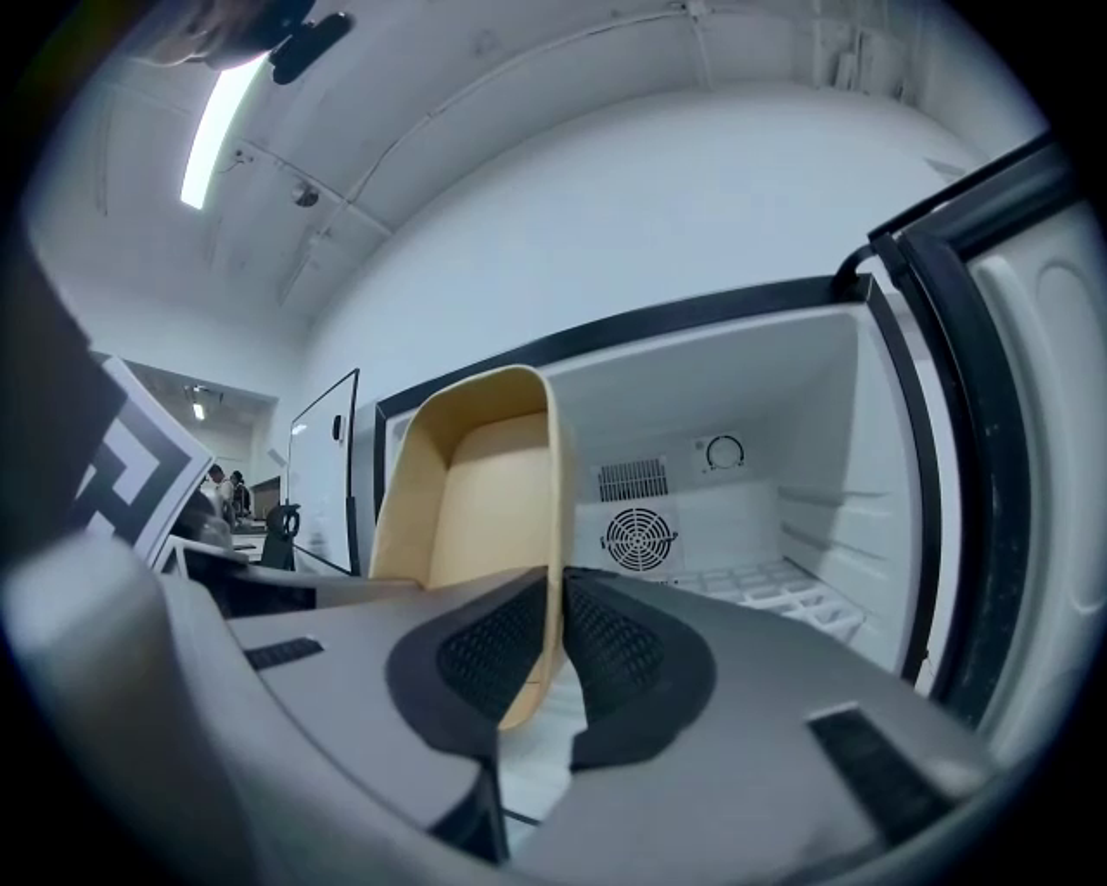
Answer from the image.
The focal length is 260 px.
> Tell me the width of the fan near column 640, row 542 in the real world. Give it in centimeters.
That'd be about 8.5 cm.
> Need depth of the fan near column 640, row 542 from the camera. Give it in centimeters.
Depth: 31.2 cm.
